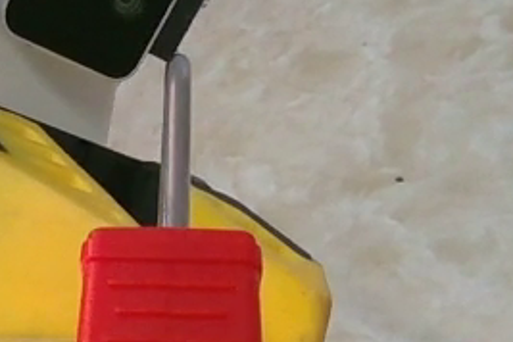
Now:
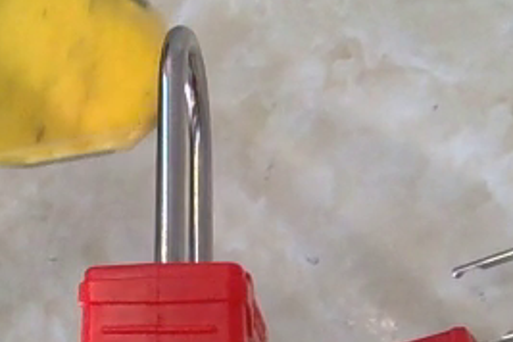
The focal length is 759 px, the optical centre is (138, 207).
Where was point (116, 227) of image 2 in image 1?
out of view
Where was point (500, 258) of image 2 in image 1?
out of view
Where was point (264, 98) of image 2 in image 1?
out of view
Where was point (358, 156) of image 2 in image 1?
out of view
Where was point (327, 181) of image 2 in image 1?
out of view
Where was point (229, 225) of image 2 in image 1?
out of view
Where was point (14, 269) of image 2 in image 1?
out of view
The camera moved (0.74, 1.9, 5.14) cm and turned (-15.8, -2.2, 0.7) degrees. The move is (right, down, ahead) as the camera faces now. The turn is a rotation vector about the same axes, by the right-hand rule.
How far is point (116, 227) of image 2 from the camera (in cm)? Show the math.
In image 1: out of view, so can't triangulate
Estimated depth ≈ 41.4 cm
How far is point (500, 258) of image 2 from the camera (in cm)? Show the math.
In image 1: out of view, so can't triangulate
Estimated depth ≈ 27.2 cm
